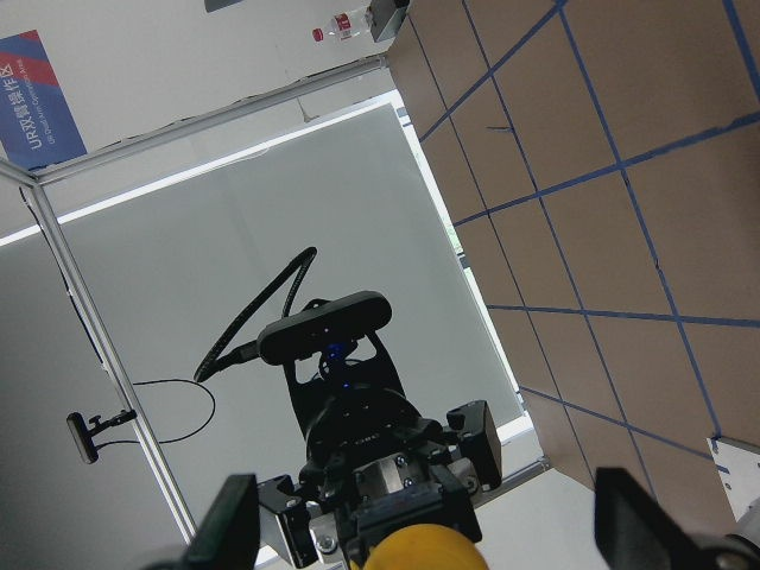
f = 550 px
<question>i need the depth for the yellow cap
I need it in centimeters. No need to be exact. Return JSON.</question>
<answer>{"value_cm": 15}</answer>
